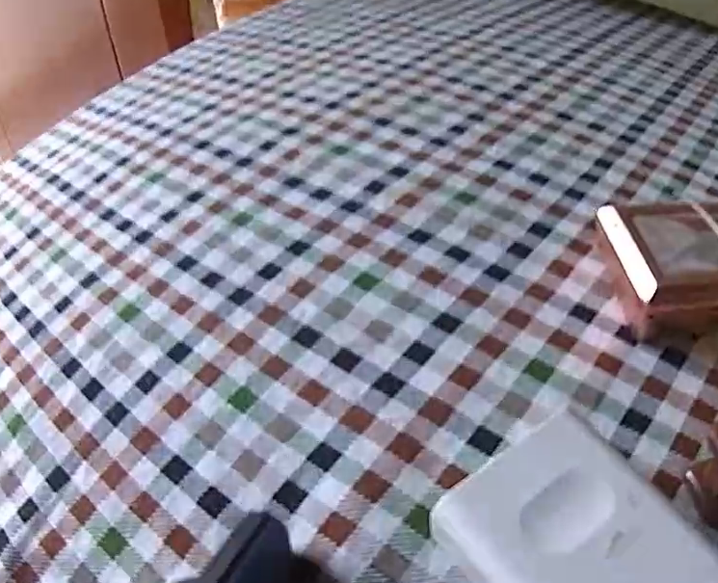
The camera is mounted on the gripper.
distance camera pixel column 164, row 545 About 12 cm from the camera.
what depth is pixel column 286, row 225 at Depth: 19 cm.
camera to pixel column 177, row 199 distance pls I'd say 21 cm.
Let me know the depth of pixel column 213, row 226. 20 cm, roughly.
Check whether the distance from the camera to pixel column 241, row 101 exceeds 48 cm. No.
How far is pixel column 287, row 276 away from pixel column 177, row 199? Somewhere around 7 cm.
